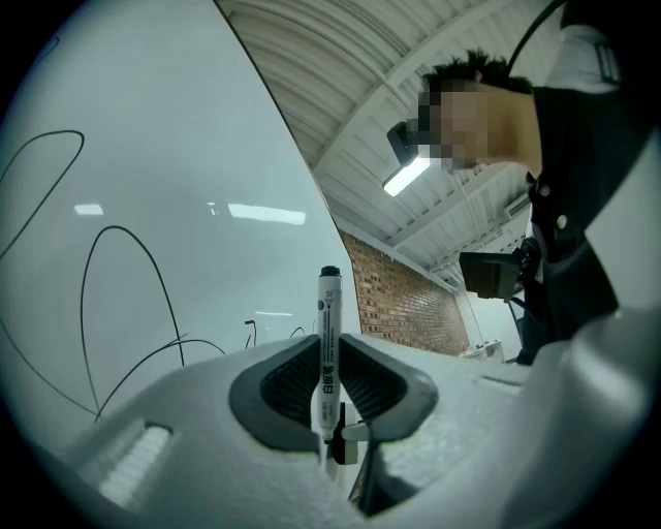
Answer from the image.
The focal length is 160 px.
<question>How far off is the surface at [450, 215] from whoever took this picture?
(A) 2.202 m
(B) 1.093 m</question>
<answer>A</answer>
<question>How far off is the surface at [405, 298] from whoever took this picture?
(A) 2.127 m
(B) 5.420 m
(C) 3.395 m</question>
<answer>A</answer>
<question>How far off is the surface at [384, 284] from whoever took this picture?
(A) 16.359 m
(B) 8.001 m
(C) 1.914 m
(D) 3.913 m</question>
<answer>C</answer>
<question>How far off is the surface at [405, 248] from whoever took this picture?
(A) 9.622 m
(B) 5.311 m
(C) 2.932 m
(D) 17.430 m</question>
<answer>C</answer>
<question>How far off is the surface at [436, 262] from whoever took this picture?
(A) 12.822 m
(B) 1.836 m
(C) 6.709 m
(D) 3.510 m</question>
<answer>D</answer>
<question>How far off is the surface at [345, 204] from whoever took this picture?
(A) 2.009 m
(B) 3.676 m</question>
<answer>A</answer>
